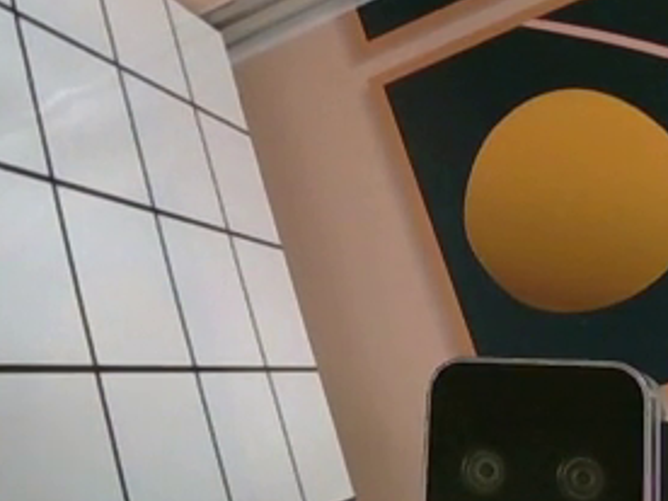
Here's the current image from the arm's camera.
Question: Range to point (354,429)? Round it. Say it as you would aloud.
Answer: Seventy-five centimetres.

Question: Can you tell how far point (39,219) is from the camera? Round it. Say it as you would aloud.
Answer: Forty-seven centimetres.

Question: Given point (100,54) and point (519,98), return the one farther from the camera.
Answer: Point (519,98).

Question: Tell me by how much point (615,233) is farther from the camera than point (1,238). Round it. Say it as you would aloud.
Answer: Thirty centimetres.

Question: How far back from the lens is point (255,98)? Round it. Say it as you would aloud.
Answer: Eighty-two centimetres.

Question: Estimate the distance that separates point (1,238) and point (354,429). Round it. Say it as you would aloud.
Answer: Thirty-nine centimetres.

